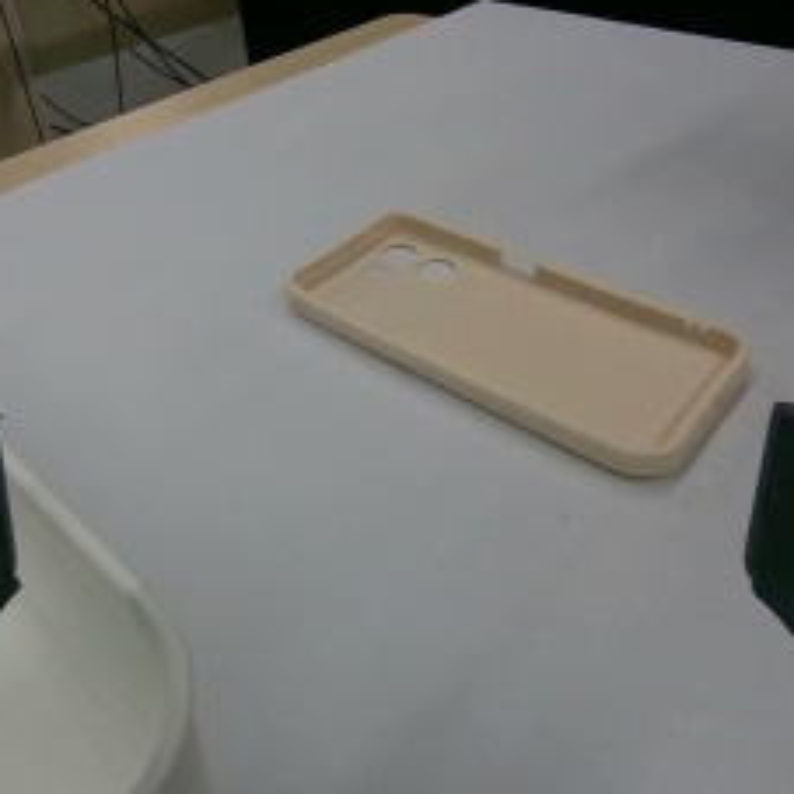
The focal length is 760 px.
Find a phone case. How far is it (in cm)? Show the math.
Location: (610, 372)
Endpoints: (306, 268), (717, 417)
Span in pixels = sqrt((717 - 306)**2 + (417 - 268)**2) = 437 px
Real span ~ 17.5 cm
Distance from the camera = focal length * real span / span in pixels = 760 * 17.5 / 437 = 30.4 cm
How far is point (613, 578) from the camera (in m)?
0.22
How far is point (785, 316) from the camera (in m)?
0.30
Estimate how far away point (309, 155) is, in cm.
44.6
